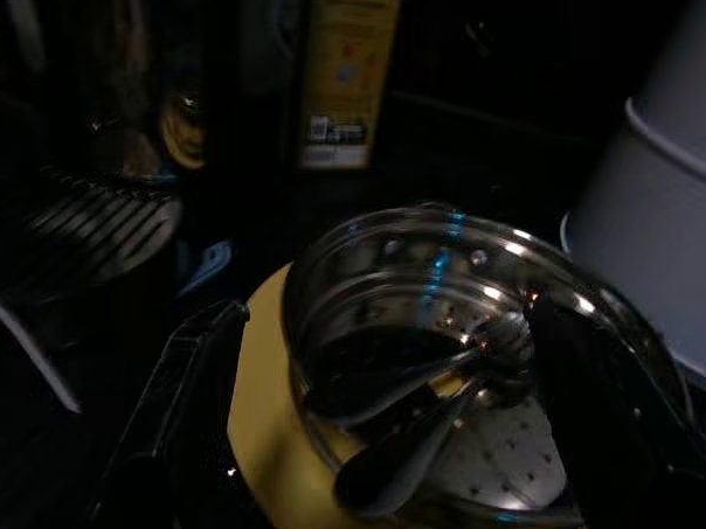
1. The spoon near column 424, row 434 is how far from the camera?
15.0 cm
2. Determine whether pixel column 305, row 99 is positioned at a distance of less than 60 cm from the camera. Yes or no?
yes
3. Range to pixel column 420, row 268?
25.4 cm
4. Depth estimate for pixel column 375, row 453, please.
14.2 cm
